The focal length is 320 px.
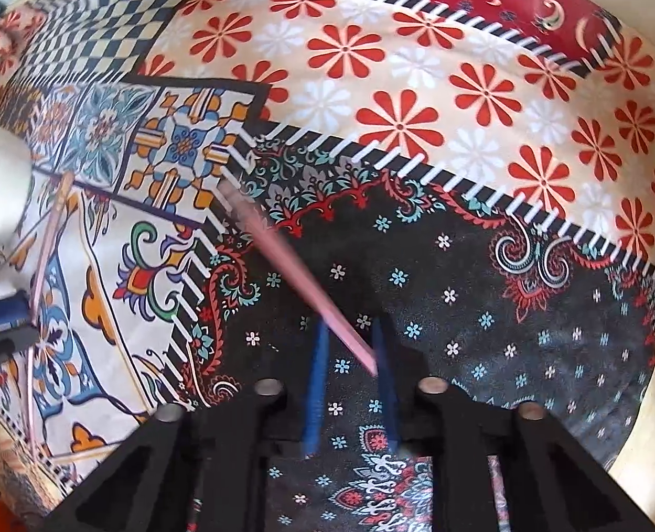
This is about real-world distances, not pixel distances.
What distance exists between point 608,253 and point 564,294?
0.04 metres

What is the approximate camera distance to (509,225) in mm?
124

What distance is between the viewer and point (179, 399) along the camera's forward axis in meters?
0.13

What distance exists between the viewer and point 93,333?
0.454ft

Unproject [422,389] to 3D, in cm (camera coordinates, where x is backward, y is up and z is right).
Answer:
(-7.5, -3.2, 2.4)

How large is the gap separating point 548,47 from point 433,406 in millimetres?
182

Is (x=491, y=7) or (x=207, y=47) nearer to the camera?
(x=491, y=7)

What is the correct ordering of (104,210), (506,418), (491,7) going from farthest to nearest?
1. (104,210)
2. (491,7)
3. (506,418)

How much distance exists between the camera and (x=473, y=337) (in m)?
0.12

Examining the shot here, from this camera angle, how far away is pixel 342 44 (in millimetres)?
135

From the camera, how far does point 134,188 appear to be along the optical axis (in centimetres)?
14.0

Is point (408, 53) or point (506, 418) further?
point (408, 53)

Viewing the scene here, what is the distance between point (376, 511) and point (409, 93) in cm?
20.0

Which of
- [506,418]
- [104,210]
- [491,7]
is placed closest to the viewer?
[506,418]

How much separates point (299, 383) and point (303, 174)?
8.6cm

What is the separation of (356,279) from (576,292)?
0.11m

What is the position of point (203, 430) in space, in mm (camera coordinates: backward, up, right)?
(-69, -41, -31)

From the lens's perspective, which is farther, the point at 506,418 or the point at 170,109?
the point at 170,109

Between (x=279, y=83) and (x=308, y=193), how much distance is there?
0.195 ft

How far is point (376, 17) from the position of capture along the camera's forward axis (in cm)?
13.5

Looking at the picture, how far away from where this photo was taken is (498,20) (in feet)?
0.37

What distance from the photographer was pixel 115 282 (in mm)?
138

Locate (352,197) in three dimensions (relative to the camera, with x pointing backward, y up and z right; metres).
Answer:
(-0.131, 0.028, 0.010)
